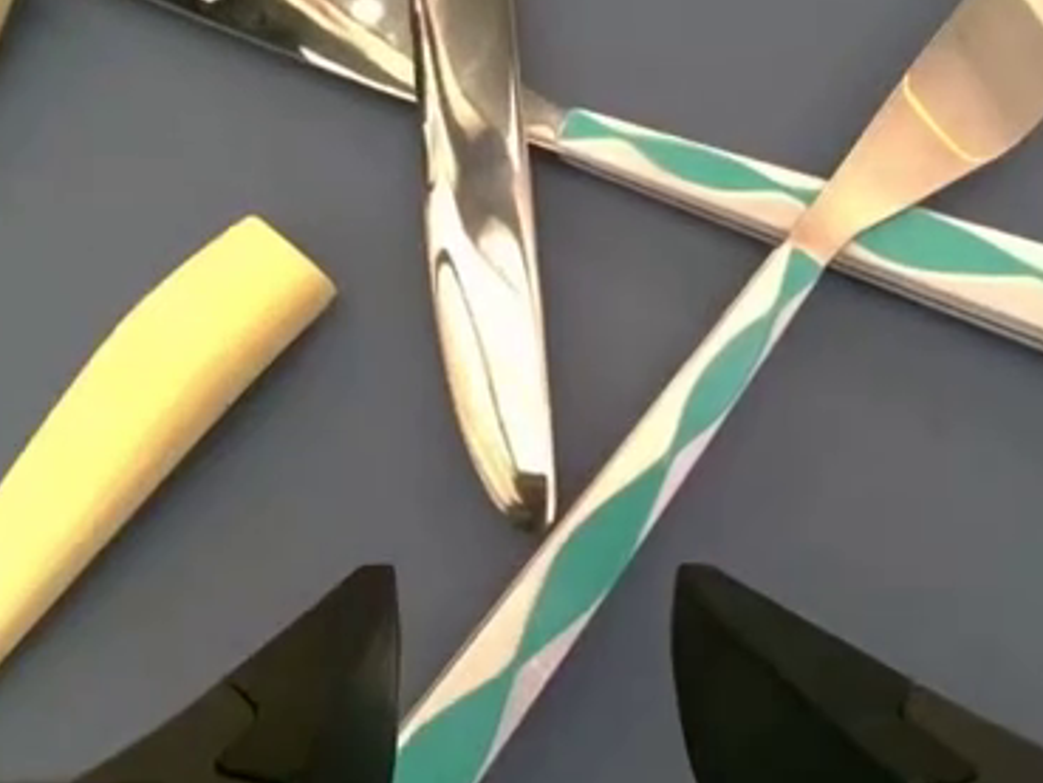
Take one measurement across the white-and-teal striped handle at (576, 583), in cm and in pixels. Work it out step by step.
Real size ≈ 1.1 cm
Edges: (535, 555), (600, 600)
Size in pixels = √((600 - 535)² + (600 - 555)²) = 79 px
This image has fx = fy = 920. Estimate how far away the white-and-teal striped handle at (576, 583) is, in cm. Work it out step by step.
Depth = focal length · real size / size in pixels = 920 · 1.1 / 79 = 12.8 cm
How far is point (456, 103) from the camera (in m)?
0.14
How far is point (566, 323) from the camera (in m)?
0.14
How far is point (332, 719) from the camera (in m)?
0.07
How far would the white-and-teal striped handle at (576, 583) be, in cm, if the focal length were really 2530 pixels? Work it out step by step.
Depth = focal length · real size / size in pixels = 2530 · 1.1 / 79 = 35.2 cm
